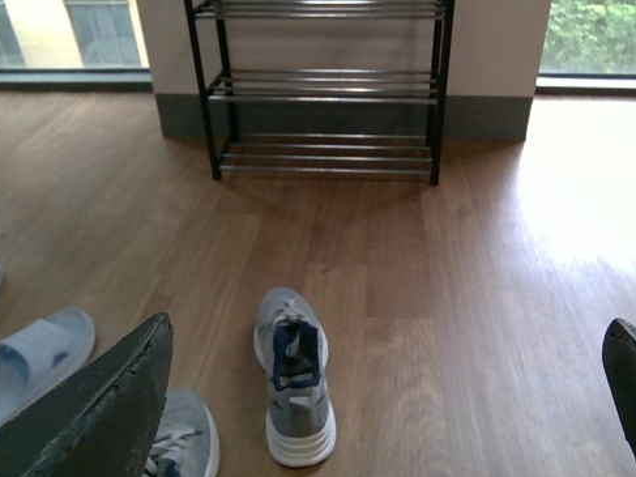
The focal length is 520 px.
Q1. Guess how far pixel (x=167, y=224) is from the lens. Tell me briefly.
A1. Estimated at 1046 mm.

Q2. Guess how far pixel (x=568, y=451) is from the lens. Tell me briefly.
A2. Estimated at 617 mm.

Q3. Guess how far pixel (x=182, y=259) is from the lens. Tell me briefly.
A3. Estimated at 948 mm.

Q4. Guess how far pixel (x=68, y=126) is from the lens. Tell me briefly.
A4. Estimated at 1471 mm.

